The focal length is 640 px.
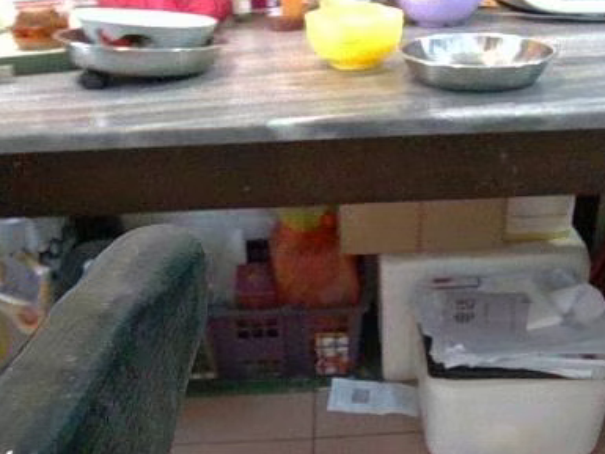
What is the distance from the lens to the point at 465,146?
1.873 ft

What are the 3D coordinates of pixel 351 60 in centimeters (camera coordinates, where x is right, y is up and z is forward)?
(5.3, 17.7, 67.6)

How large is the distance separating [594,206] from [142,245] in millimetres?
1365

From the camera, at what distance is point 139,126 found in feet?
1.85

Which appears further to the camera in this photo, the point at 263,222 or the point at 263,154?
the point at 263,222

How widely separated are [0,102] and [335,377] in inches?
32.32

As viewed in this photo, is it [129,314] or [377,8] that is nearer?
[129,314]

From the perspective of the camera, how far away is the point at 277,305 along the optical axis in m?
1.23

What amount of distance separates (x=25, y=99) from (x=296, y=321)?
0.69 metres

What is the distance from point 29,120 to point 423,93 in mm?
361

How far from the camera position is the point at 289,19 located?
0.91 metres

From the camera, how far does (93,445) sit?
0.07 meters

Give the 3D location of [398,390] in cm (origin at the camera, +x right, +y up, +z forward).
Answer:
(18.6, -31.3, 121.0)

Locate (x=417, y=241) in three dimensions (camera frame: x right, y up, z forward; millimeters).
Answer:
(209, -25, 1136)

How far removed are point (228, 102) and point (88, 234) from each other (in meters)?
0.79

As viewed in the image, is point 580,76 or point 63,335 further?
point 580,76

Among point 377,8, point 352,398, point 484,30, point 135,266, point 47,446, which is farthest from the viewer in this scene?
point 352,398

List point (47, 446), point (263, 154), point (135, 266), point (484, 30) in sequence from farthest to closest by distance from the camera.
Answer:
point (484, 30) → point (263, 154) → point (135, 266) → point (47, 446)

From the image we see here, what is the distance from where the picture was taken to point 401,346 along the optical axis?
119.2 cm

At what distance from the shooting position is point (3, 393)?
0.06 m

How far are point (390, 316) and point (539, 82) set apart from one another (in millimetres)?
639

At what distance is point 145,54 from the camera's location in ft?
2.16

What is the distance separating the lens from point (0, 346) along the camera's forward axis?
1.03 metres
